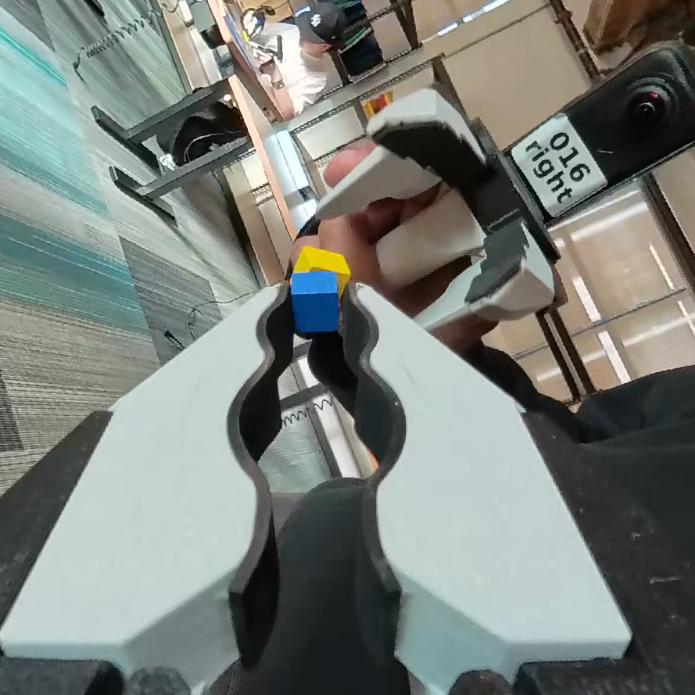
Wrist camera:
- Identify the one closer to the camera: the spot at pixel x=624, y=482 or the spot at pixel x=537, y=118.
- the spot at pixel x=624, y=482
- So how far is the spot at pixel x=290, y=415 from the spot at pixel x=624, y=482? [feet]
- 11.2 feet
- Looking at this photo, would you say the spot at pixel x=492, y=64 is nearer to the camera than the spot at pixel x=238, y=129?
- nope
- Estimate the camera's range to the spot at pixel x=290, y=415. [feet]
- 12.0 feet
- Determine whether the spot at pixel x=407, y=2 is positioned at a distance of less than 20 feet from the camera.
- yep
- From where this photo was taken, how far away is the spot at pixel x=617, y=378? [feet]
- 15.0 feet
